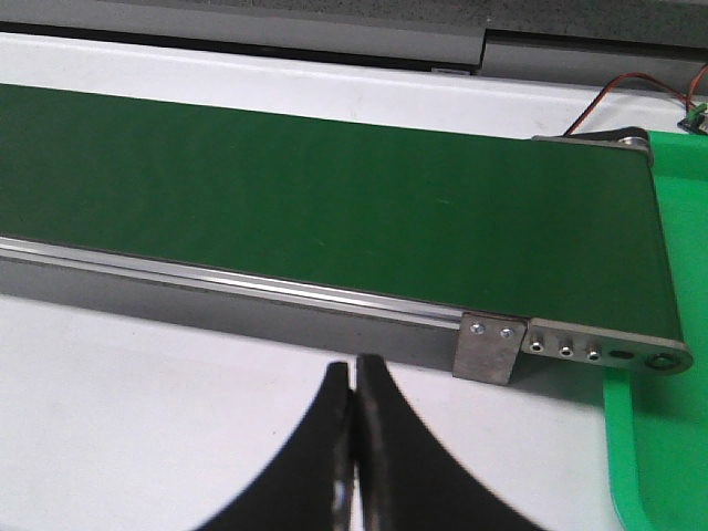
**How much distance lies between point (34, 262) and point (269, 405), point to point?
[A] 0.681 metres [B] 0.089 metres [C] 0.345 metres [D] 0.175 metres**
D

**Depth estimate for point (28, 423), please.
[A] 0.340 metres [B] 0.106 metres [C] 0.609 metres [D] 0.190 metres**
A

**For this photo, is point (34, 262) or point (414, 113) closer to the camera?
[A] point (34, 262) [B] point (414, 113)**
A

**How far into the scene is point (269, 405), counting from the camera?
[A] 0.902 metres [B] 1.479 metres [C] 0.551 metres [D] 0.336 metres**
D

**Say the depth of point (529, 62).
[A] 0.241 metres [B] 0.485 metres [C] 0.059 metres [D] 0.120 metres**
B

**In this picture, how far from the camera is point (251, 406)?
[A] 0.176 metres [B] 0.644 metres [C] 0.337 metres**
C

